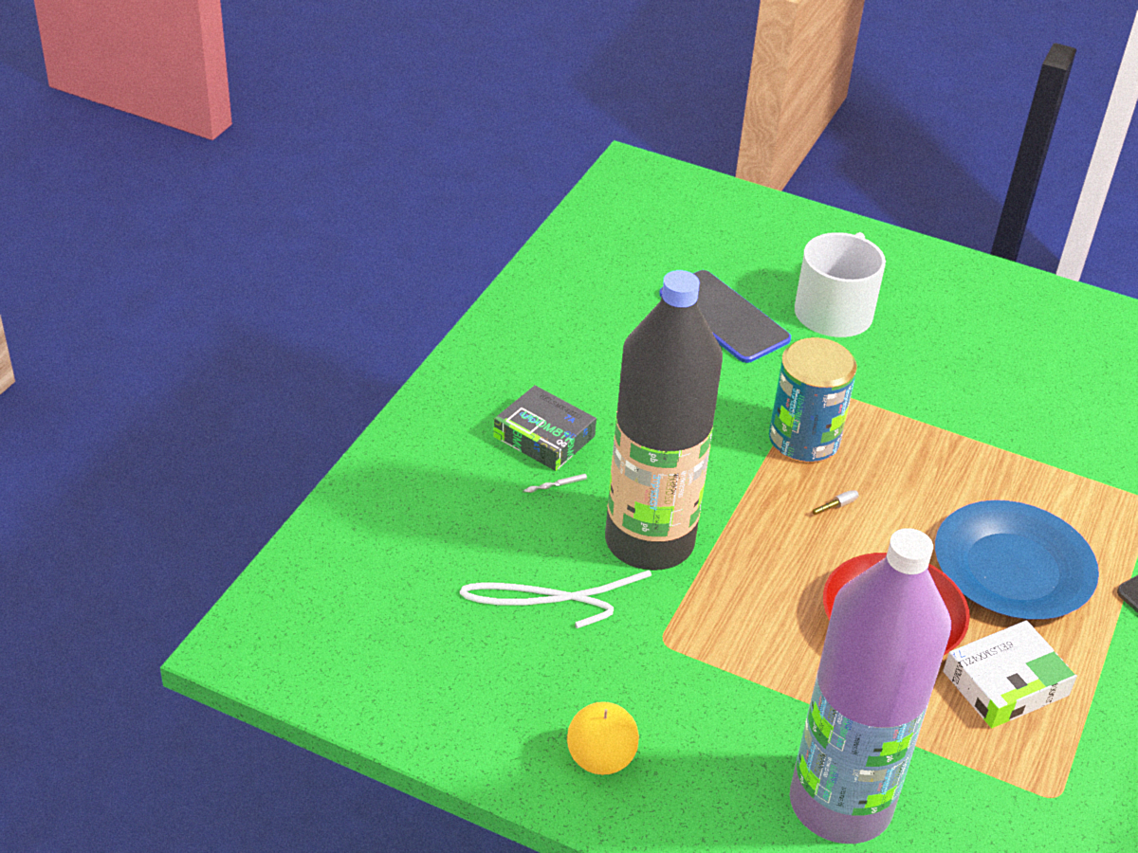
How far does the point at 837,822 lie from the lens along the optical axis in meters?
1.37

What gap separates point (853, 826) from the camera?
1373 millimetres

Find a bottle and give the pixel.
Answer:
(871,695)

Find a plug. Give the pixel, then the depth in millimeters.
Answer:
(837, 501), 1673 millimeters

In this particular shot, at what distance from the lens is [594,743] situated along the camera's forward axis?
1393mm

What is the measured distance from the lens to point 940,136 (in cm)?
334.5

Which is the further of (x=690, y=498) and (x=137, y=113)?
(x=137, y=113)

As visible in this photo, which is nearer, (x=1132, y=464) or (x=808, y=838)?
(x=808, y=838)

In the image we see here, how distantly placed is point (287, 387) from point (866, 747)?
157.7cm

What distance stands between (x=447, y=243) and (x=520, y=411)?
1.33 metres

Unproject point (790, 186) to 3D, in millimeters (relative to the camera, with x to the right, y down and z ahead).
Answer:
(417, -453, 3187)

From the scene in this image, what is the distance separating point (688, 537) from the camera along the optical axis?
5.233 feet

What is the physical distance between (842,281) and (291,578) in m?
0.68

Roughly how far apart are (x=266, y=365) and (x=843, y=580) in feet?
4.55

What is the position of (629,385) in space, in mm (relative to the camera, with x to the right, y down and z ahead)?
(52, -36, 1474)

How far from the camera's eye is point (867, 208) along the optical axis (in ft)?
10.32

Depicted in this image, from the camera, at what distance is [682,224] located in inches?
79.62

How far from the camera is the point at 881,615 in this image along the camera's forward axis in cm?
122.8

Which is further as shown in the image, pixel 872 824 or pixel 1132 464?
pixel 1132 464
